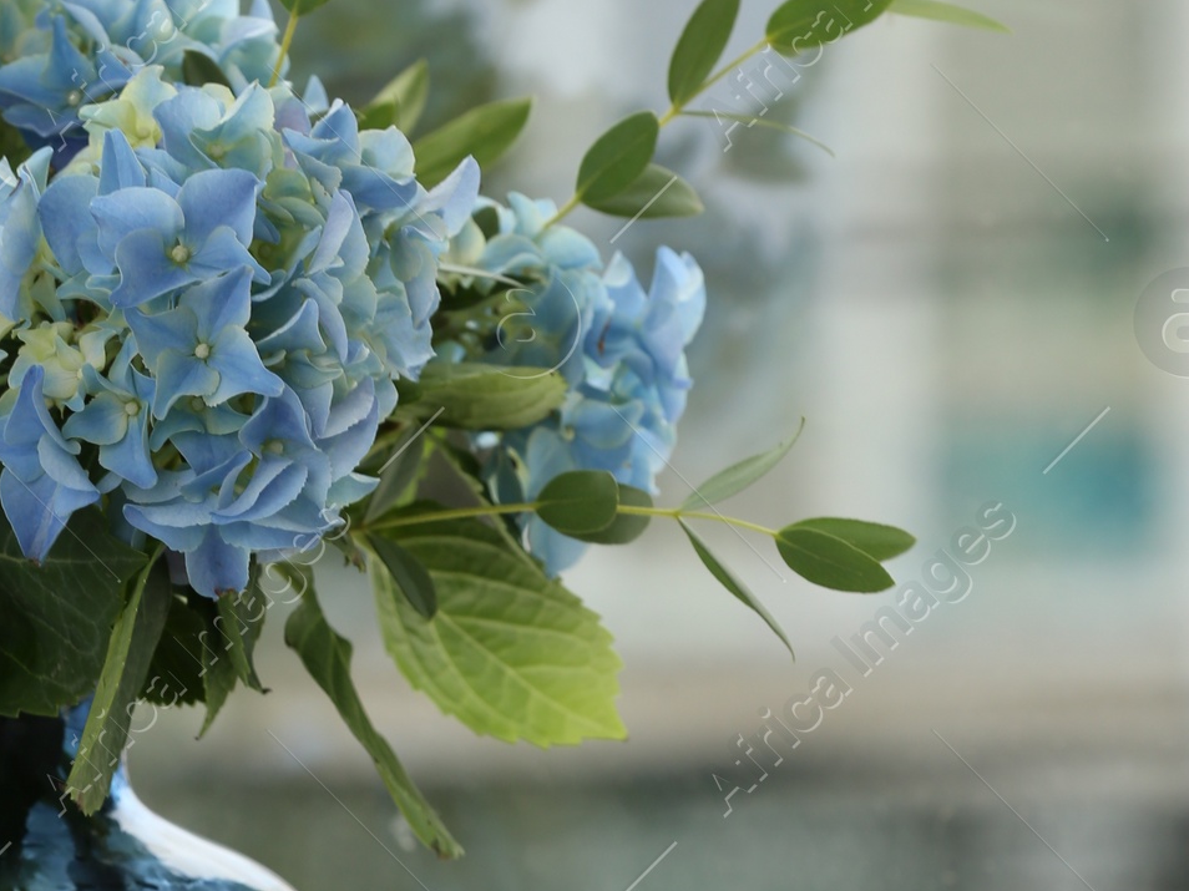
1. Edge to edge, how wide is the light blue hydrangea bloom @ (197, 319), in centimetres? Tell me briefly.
Best guess: 12.0cm.
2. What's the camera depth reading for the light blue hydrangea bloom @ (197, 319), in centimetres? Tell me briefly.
Depth: 88.2cm.
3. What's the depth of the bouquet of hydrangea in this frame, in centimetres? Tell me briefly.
Roughly 89.5cm.
